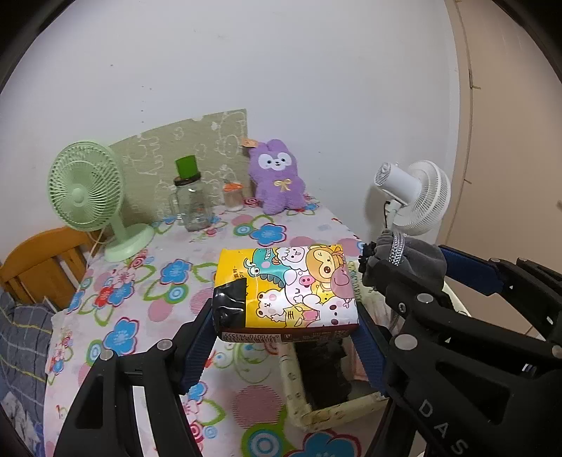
**Question:** After turning the picture upside down, would the yellow cartoon-printed tissue pack end up nearer the top edge than the purple plush?
**Answer:** Yes.

**Question:** Which of the purple plush or the yellow cartoon-printed tissue pack would a wiper moving downward from the image's top border reach sooner?
**Answer:** The purple plush.

**Question:** Is the purple plush more likely than the yellow cartoon-printed tissue pack to fit entirely within the robot hand?
**Answer:** No.

**Question:** Someone ordered these by distance from the lens, farthest first: the purple plush, then the yellow cartoon-printed tissue pack. Is that correct or wrong?
**Answer:** Correct.

**Question:** If a torch held at the camera lights two identical objects, which ends up lit more strongly, the purple plush or the yellow cartoon-printed tissue pack?
**Answer:** The yellow cartoon-printed tissue pack.

